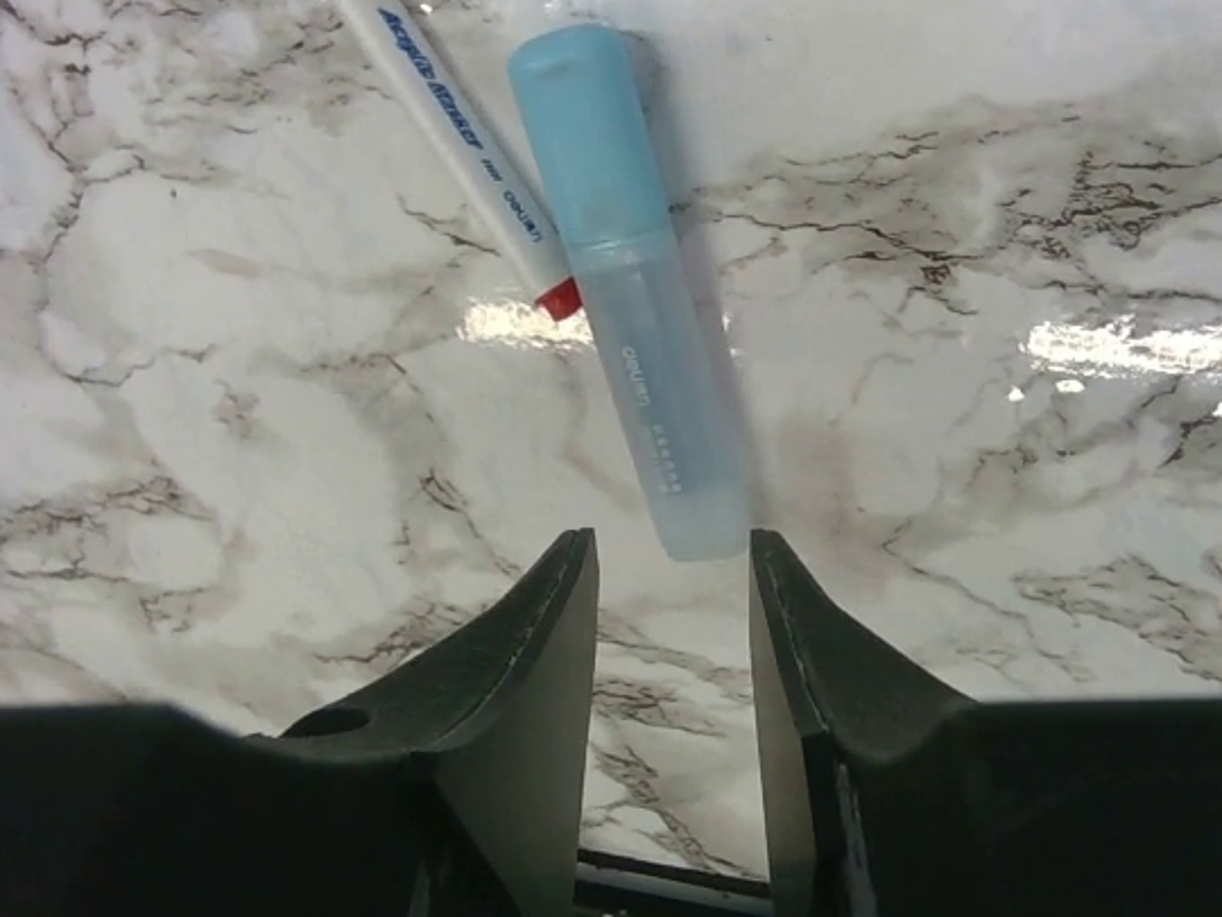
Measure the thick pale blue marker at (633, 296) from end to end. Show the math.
Physical span ≈ 12.3 cm
Edge pixels: (559, 30), (707, 558)
Apparent span = √((707 - 559)² + (558 - 30)²) = 548 px
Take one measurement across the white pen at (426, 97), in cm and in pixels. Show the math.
Physical span ≈ 1.2 cm
Edge pixels: (408, 110), (453, 80)
Apparent span = √((453 - 408)² + (110 - 80)²) = 54 px
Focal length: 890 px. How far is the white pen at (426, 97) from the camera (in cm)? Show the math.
Depth = focal length · physical span / apparent span = 890 · 1.2 / 54 = 19.8 cm
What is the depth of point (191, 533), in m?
0.262
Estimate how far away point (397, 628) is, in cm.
25.9
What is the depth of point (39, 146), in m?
0.221
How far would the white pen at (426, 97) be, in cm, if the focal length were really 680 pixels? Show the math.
Depth = focal length · physical span / apparent span = 680 · 1.2 / 54 = 15.1 cm
